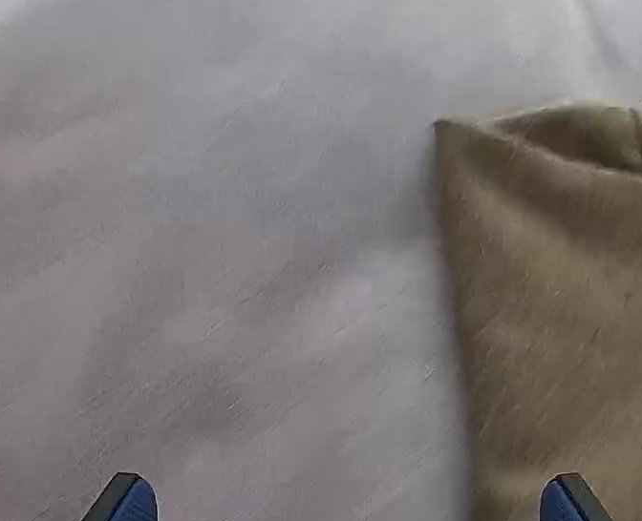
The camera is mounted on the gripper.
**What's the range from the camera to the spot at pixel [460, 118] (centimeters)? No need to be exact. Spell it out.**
Twenty centimetres.

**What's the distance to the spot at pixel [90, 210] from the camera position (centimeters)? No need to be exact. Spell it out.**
Eighteen centimetres.

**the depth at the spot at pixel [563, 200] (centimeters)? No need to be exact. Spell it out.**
Nineteen centimetres.

